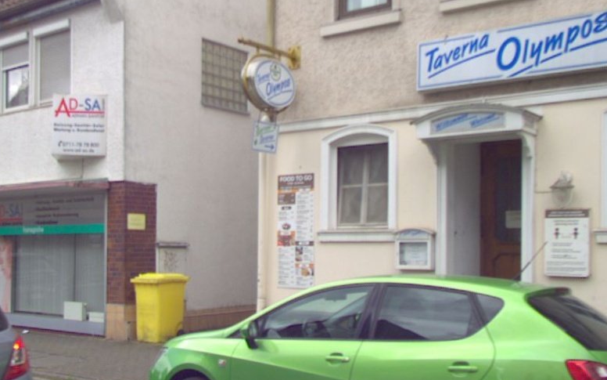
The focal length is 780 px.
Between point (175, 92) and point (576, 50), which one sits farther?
point (175, 92)

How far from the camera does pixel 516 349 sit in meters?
4.79

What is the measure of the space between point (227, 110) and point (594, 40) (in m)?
7.62

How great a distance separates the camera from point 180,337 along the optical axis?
20.7ft

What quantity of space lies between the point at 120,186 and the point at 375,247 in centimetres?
477

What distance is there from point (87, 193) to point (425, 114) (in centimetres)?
691

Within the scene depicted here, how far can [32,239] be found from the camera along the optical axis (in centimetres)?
1460

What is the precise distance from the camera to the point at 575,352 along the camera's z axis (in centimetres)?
468

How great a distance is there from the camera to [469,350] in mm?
4922

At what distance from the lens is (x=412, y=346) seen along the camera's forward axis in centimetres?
513

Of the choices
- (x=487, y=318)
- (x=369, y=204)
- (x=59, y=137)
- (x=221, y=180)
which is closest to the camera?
(x=487, y=318)

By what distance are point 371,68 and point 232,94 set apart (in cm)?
547

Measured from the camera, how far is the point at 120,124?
41.6ft

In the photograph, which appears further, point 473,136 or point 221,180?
point 221,180

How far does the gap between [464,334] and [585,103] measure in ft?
14.4

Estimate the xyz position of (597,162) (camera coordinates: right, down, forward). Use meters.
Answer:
(3.01, -0.26, 8.61)

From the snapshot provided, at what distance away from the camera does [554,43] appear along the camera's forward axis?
881 cm

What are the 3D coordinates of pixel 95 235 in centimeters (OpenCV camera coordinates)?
(-370, 77, 1345)

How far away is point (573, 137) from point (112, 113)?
727cm

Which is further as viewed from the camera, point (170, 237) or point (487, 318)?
point (170, 237)

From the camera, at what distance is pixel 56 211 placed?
14.0 metres

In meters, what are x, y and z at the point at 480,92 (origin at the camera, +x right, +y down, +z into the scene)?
(1.97, -1.06, 9.30)

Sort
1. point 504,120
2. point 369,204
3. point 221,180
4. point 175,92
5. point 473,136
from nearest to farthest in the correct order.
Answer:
point 504,120 < point 473,136 < point 369,204 < point 175,92 < point 221,180
